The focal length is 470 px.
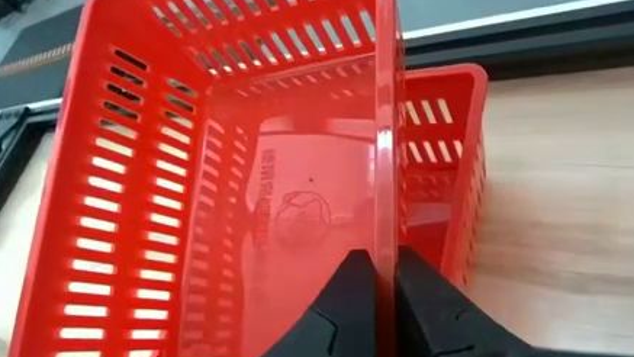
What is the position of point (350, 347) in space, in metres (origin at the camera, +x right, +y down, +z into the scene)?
(0.004, 0.022, 0.062)

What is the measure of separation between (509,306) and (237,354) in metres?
0.107

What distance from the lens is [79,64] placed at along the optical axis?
6.67 inches

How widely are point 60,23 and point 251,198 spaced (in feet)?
9.167

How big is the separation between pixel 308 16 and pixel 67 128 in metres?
0.094

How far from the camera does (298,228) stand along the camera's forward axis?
0.580 feet

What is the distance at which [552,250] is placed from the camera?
188mm

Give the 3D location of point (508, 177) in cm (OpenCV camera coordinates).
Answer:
(8.7, 0.0, 21.2)

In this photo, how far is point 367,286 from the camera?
83 mm

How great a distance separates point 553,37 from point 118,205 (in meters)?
0.206

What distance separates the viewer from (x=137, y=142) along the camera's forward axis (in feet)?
0.601

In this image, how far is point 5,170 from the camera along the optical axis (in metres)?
0.462

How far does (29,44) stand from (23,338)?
9.580 ft

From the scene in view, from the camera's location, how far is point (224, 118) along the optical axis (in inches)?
8.08

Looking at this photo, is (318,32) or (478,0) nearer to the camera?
(318,32)

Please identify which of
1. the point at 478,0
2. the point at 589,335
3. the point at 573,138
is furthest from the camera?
the point at 478,0

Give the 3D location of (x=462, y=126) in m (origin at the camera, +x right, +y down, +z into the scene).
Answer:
(0.059, -0.021, 0.192)

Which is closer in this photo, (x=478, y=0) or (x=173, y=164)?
(x=173, y=164)

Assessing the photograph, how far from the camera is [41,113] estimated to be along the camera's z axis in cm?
47.5

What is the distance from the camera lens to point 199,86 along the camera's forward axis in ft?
0.677

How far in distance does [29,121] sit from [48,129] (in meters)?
0.025

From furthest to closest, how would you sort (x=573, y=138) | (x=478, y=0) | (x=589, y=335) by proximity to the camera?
(x=478, y=0), (x=573, y=138), (x=589, y=335)

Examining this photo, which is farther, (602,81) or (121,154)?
(602,81)
